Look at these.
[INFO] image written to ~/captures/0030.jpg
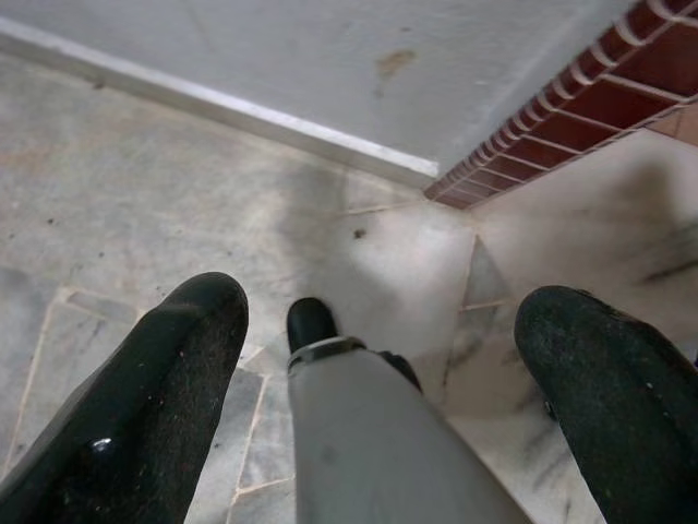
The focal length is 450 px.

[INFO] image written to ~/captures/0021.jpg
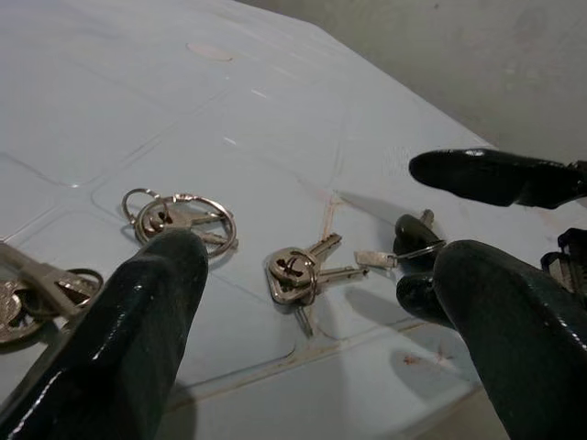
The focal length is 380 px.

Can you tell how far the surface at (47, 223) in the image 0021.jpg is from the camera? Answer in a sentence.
The camera sees the surface at (47, 223) in the image 0021.jpg at a depth of 14.5 cm.
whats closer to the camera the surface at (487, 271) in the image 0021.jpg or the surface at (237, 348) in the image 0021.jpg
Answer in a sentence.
Weighing the surface at (487, 271) in the image 0021.jpg against the surface at (237, 348) in the image 0021.jpg for camera distance, the nearer is the surface at (487, 271) in the image 0021.jpg.
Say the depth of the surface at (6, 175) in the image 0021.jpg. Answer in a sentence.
Along the camera's viewing axis, the surface at (6, 175) in the image 0021.jpg is 15.8 cm out.
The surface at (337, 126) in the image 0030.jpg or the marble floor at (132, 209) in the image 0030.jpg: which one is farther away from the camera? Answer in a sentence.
Comparing how far the surface at (337, 126) in the image 0030.jpg and the marble floor at (132, 209) in the image 0030.jpg are from the camera, the farther is the marble floor at (132, 209) in the image 0030.jpg.
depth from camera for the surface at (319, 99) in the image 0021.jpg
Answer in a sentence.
Looking through the camera, the surface at (319, 99) in the image 0021.jpg is about 41.8 cm away.
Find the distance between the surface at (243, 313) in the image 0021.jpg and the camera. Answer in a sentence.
From the lens, the surface at (243, 313) in the image 0021.jpg is about 14.6 cm away.
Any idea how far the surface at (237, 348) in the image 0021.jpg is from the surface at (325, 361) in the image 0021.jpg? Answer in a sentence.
The vector from the surface at (237, 348) in the image 0021.jpg to the surface at (325, 361) in the image 0021.jpg has a length of 3.4 cm.
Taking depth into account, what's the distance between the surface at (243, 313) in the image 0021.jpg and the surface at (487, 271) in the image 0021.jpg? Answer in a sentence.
The straight-line distance between the surface at (243, 313) in the image 0021.jpg and the surface at (487, 271) in the image 0021.jpg is 9.3 cm.
